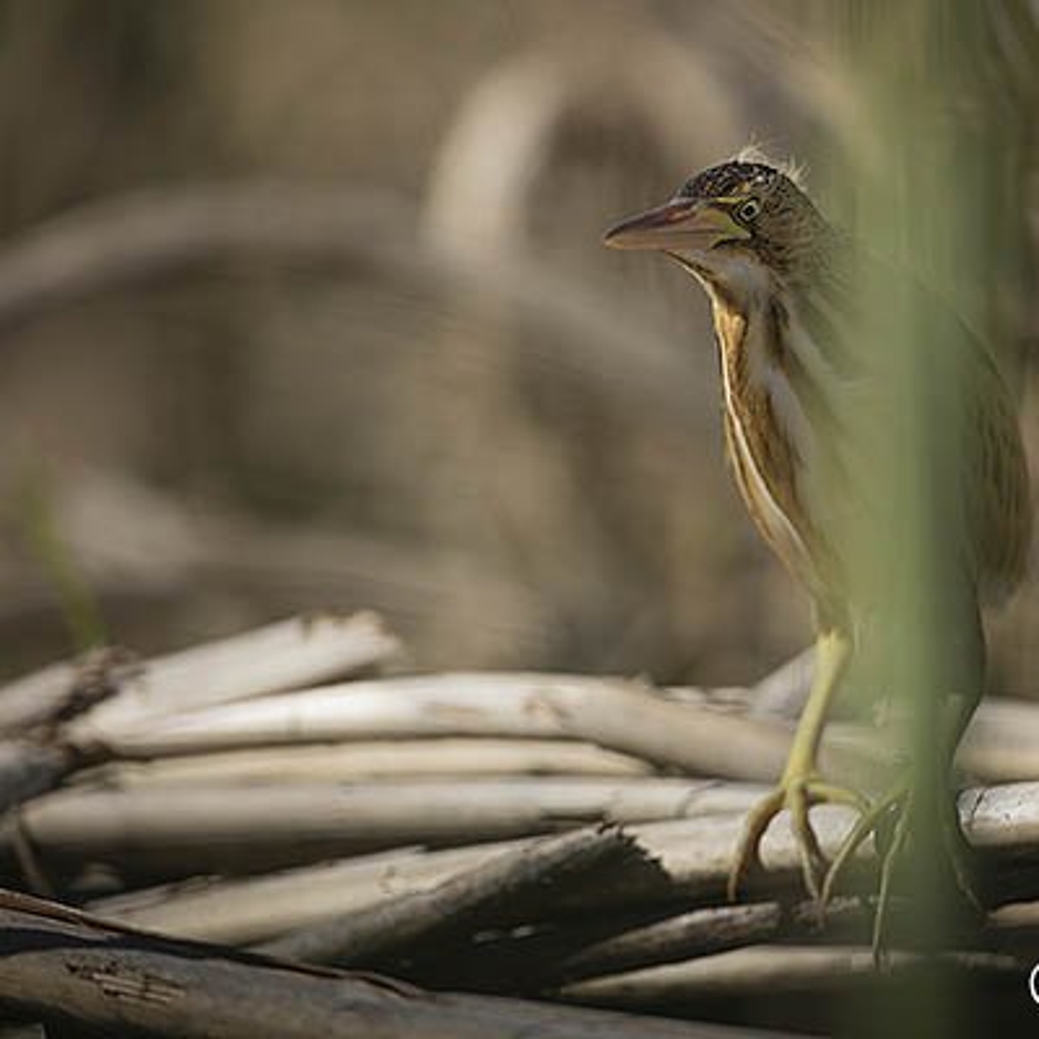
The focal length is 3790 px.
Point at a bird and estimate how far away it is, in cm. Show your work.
Pixel: (822, 450)
Edges: (759, 154), (876, 933)
Size in pixels = √((876 − 759)² + (933 − 154)²) = 788 px
Physical size ≈ 19.0 cm
Distance from the camera = focal length × physical size ÷ size in pixels = 3790 × 19.0 ÷ 788 = 91.4 cm
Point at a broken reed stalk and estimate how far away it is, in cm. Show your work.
Pixel: (487, 715)
Edges: (102, 731), (871, 767)
Size in pixels = √((871 − 102)² + (767 − 731)²) = 770 px
Physical size ≈ 21.5 cm
Distance from the camera = focal length × physical size ÷ size in pixels = 3790 × 21.5 ÷ 770 = 105.8 cm
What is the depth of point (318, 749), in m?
1.078
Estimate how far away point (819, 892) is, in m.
0.934
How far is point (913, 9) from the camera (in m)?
0.750
